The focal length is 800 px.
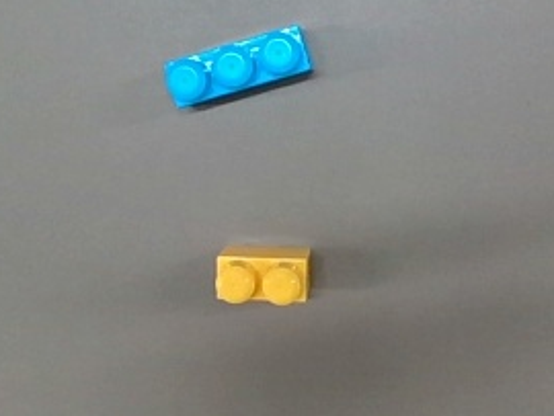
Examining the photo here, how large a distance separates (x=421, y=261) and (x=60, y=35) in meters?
0.306

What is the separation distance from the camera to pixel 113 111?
1.908ft

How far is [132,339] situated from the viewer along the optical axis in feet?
2.000

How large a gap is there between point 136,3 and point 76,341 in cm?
25.5

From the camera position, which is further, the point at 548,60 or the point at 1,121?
the point at 1,121

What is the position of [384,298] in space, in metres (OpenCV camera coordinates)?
(0.080, 0.066, 0.585)

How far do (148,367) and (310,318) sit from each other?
12.9cm

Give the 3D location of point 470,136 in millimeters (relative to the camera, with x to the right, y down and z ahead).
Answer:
(139, -51, 558)

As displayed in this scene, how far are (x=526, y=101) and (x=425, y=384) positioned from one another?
0.222 metres

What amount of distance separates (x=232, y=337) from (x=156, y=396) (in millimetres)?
76

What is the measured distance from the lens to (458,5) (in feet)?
1.784

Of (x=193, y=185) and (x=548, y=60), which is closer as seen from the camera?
(x=548, y=60)

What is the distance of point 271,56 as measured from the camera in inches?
20.51

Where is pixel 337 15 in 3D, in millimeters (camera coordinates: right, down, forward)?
(43, -136, 554)

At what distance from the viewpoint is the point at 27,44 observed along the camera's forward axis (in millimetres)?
579

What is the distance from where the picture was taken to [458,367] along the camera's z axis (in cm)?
58.8

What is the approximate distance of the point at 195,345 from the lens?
1.986 ft

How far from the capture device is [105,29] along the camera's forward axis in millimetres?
572

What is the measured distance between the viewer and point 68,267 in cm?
60.5

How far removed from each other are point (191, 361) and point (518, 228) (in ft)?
0.858
